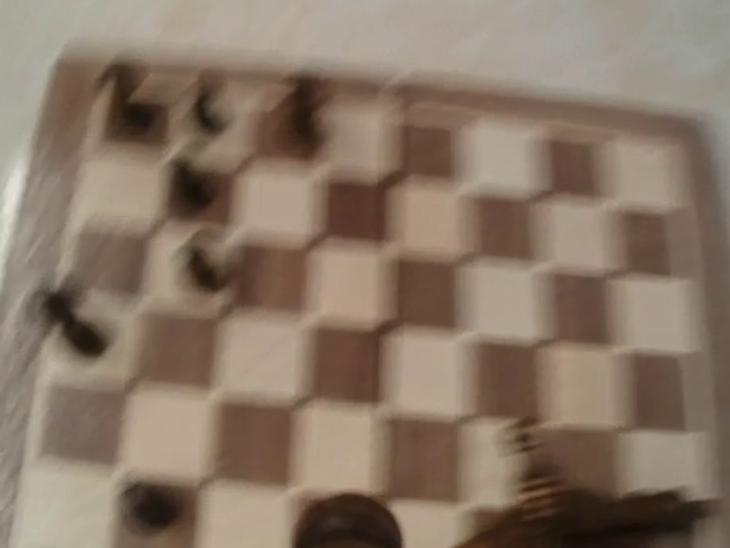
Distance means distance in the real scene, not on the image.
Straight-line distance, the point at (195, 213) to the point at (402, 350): 4 in.
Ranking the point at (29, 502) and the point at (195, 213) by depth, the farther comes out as the point at (195, 213).
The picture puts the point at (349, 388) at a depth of 11 in.
